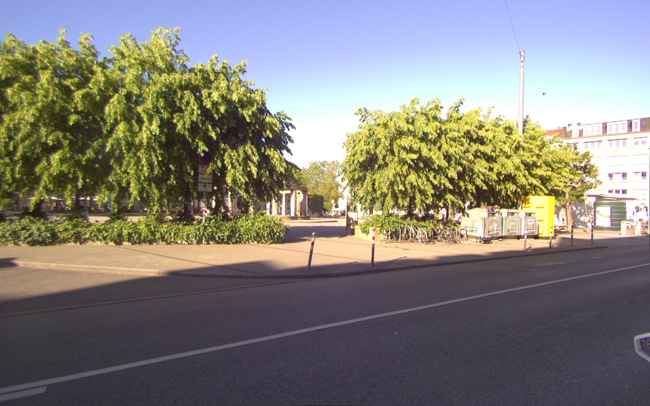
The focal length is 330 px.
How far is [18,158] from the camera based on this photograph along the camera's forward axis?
11437mm

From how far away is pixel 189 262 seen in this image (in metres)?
8.98

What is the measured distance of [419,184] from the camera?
594 inches

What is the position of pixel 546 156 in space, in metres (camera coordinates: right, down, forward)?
(13.01, -2.79, 19.83)

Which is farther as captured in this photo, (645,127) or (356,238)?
(645,127)

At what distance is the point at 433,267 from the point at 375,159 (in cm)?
823

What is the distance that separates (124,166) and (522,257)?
47.5 feet

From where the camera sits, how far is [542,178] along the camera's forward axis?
68.2ft

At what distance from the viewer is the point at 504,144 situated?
17.9 meters

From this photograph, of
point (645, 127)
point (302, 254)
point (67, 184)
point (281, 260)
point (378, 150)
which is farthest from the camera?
point (645, 127)

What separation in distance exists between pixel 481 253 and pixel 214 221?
10.4 metres

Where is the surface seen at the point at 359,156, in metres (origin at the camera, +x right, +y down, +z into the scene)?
(1.52, -2.22, 15.88)

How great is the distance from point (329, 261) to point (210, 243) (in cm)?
567

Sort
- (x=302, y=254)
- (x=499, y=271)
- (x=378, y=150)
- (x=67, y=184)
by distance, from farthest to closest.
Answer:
(x=378, y=150), (x=67, y=184), (x=302, y=254), (x=499, y=271)

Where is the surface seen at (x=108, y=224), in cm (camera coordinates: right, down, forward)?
(-828, 69, 1259)

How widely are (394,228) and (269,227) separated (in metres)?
6.12

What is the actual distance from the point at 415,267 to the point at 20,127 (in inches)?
529

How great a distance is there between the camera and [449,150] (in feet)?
52.9

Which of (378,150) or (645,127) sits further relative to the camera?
(645,127)

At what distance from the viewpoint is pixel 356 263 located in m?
9.69

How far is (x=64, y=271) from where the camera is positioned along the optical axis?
7.99 m

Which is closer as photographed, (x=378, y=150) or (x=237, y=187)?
(x=237, y=187)

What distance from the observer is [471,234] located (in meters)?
17.5
